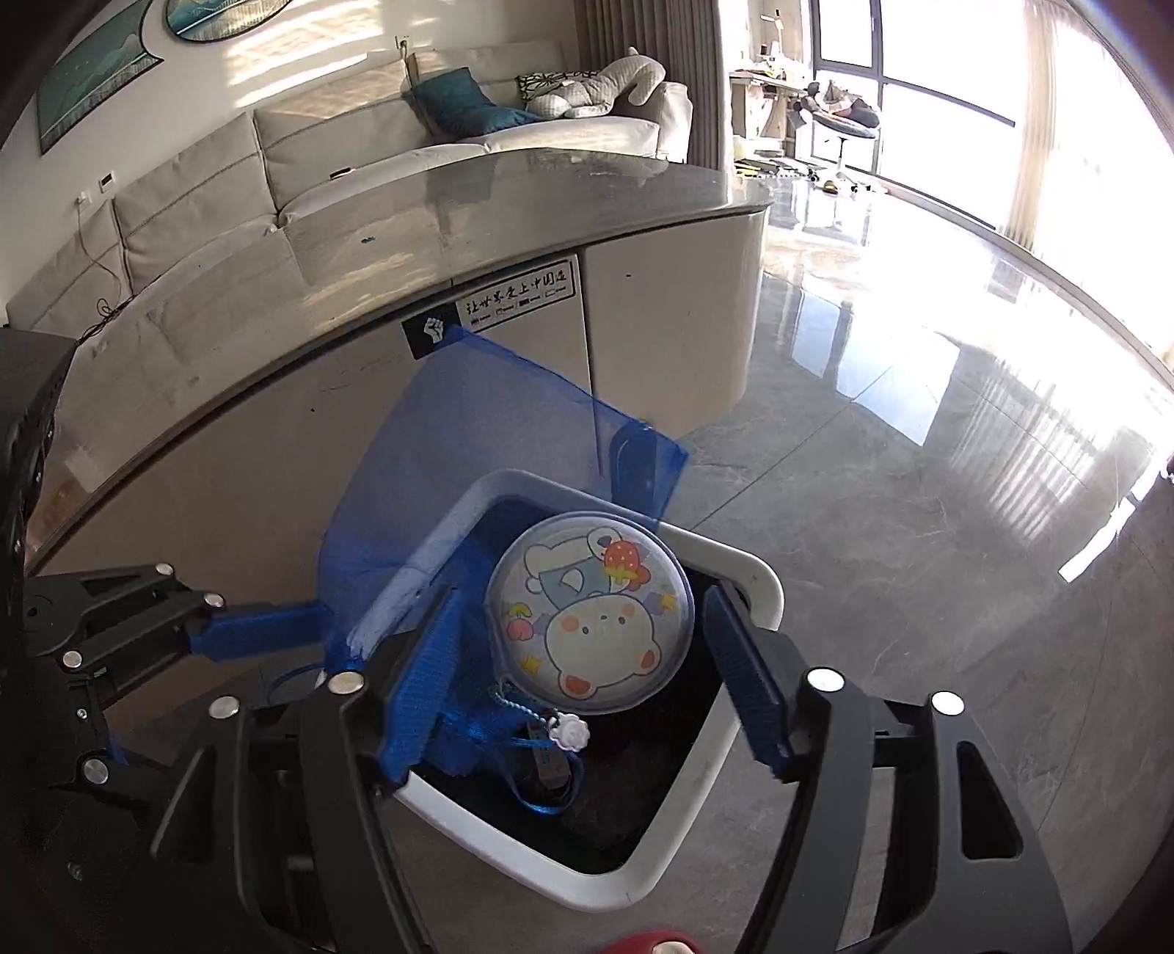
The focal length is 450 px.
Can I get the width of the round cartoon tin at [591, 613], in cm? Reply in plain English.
The width of the round cartoon tin at [591, 613] is 5 cm.
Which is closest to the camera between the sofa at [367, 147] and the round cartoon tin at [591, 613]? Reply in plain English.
The sofa at [367, 147] and the round cartoon tin at [591, 613] differ in depth, and the closer of them is the round cartoon tin.
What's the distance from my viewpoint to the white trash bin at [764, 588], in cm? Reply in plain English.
The range from the camera to the white trash bin at [764, 588] is 22 cm.
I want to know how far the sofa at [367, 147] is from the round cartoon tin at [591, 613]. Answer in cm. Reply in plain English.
The distance from the sofa at [367, 147] to the round cartoon tin at [591, 613] is 208 cm.
